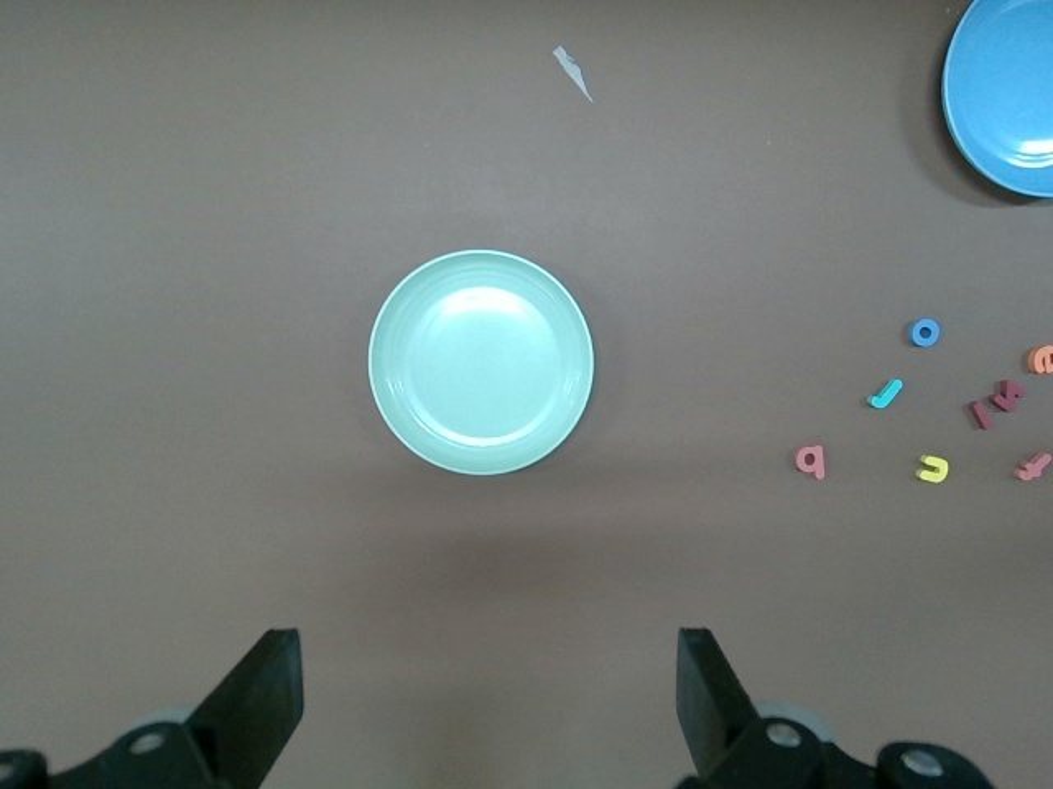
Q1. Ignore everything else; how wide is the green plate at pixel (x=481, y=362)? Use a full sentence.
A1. The green plate at pixel (x=481, y=362) is roughly 19.8 cm across.

